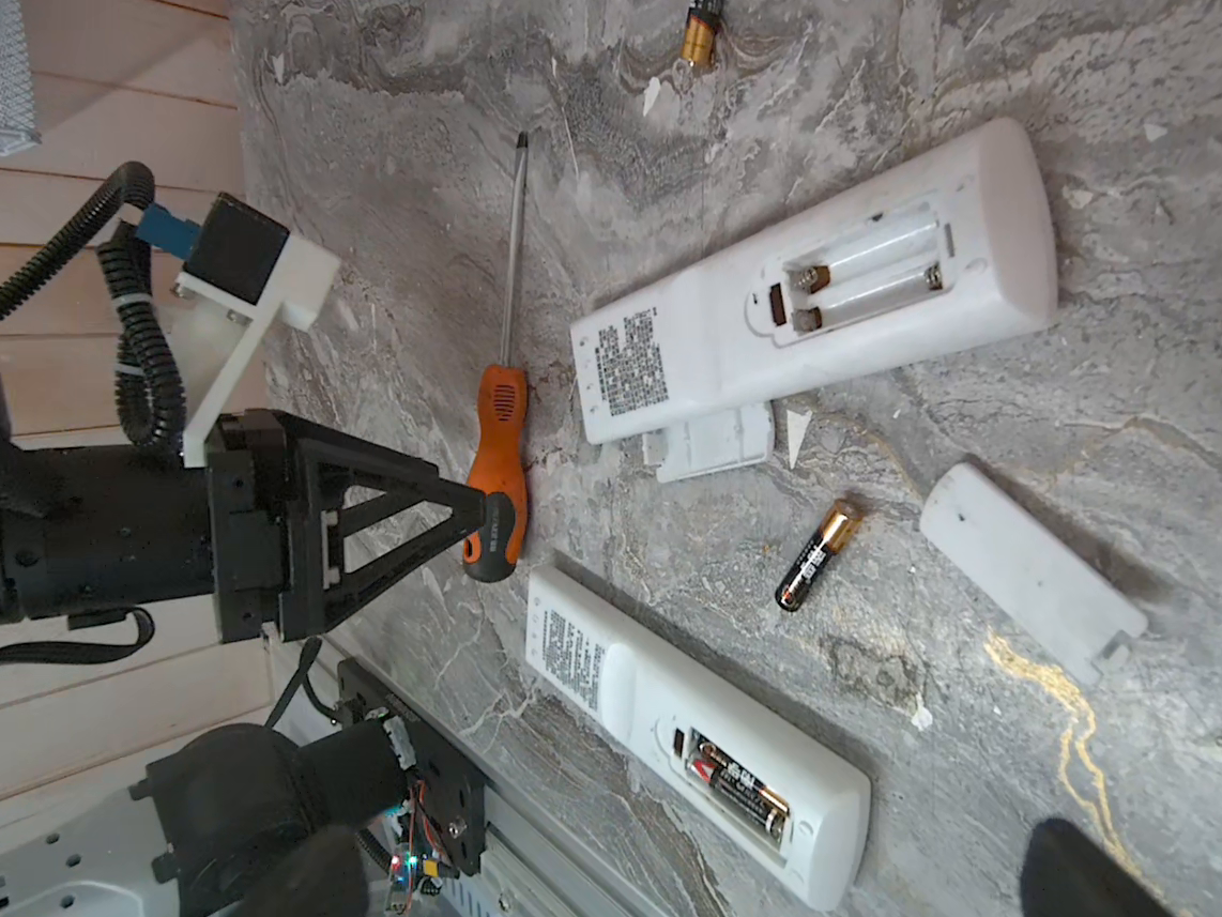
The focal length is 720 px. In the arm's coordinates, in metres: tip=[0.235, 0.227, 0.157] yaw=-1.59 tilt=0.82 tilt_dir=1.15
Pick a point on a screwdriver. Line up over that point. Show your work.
Screwdriver: pixel (504, 495)
Going straight down, the gripper lands at: (1036, 589)
Gap right in the picture ~ -0.238 m
Gap up in the picture ~ -0.013 m, after correcting for the viewing angle (in raw pixels, the point is above the landing spot)
Picture right, in the arm's axes = (cos(yaw), sin(yaw)) = (cos(-1.59), sin(-1.59)) = (-0.019, -1.000)
Picture up, in the arm's axes = (-sin(yaw), cos(yaw)) = (1.000, -0.019)
Move = gap right * picture right + gap up * picture up = -0.238 * (-0.019, -1.000) + (-0.013) * (1.000, -0.019) = (-0.008, 0.238) m
New position = tip + move = (0.235, 0.227) + (-0.008, 0.238) = (0.227, 0.465) m
Distance to move = sqrt((-0.008)**2 + 0.238**2) = 0.238 m
Lined up before moving (within 0.02 m)? 0.238 >= 0.02, so no
